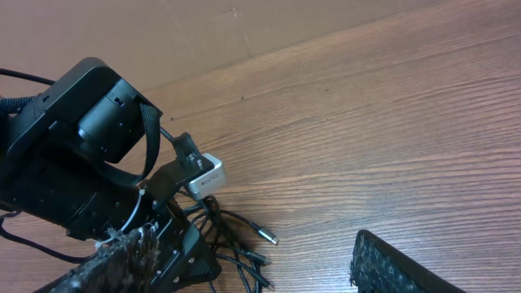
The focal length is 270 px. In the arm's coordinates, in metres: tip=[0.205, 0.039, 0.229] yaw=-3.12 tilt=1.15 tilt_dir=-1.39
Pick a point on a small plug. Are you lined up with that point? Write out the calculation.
Small plug: at (264, 233)
Going straight down, the gripper lands: below the picture
Error right in the picture ~ -0.079 m
Error up in the picture ~ 0.103 m
Picture right, in the arm's axes = (cos(yaw), sin(yaw)) = (cos(-3.12), sin(-3.12)) = (-1.000, -0.022)
Picture up, in the arm's axes = (-sin(yaw), cos(yaw)) = (0.022, -1.000)
Move = error right * picture right + error up * picture up = -0.079 * (-1.000, -0.022) + 0.103 * (0.022, -1.000) = (0.081, -0.101) m
New position = tip + move = (0.205, 0.039) + (0.081, -0.101) = (0.286, -0.062) m
Distance to move = sqrt(0.081**2 + (-0.101)**2) = 0.129 m
Lined up (within 0.02 m)? 0.129 >= 0.02, so no
